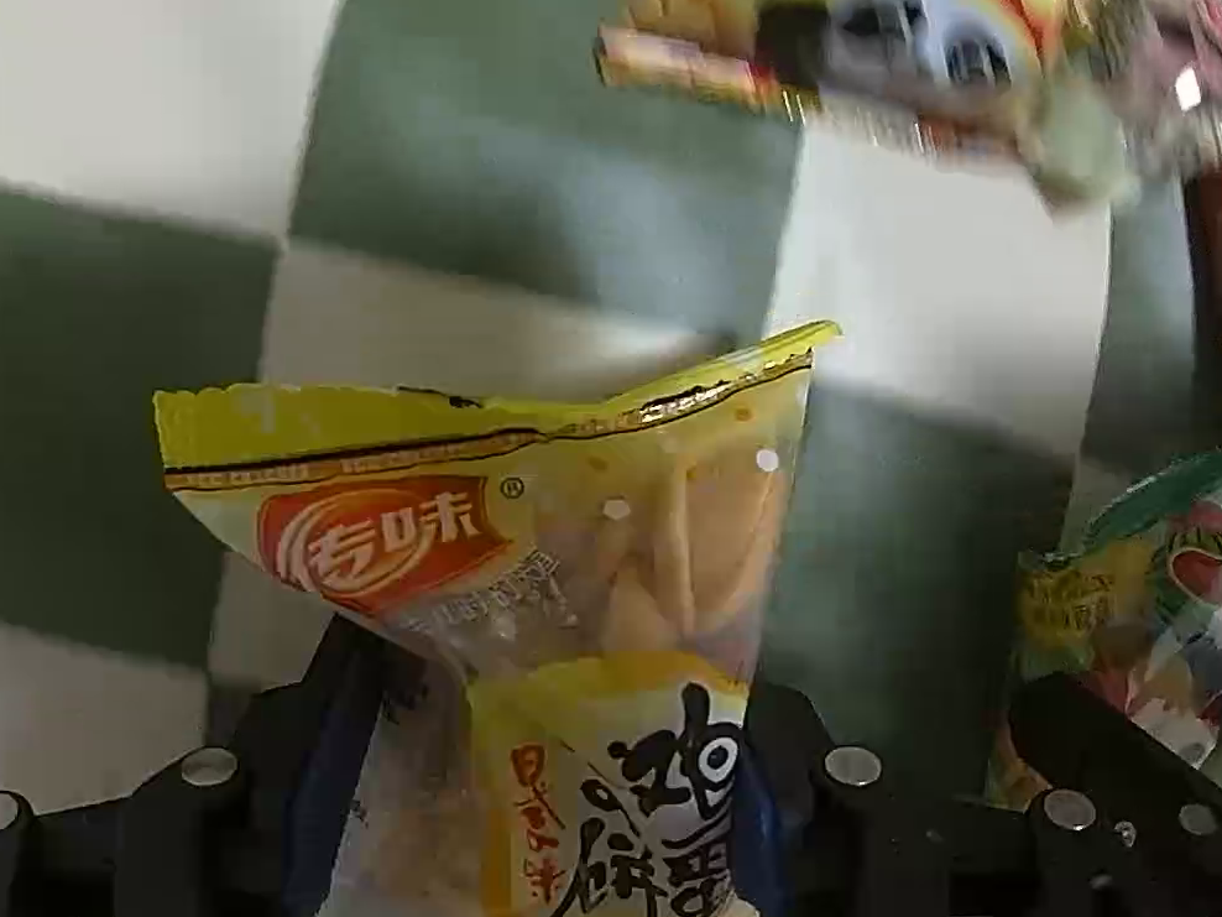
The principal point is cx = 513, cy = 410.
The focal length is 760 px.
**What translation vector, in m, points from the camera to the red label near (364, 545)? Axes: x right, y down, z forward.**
(-0.018, 0.014, 0.084)

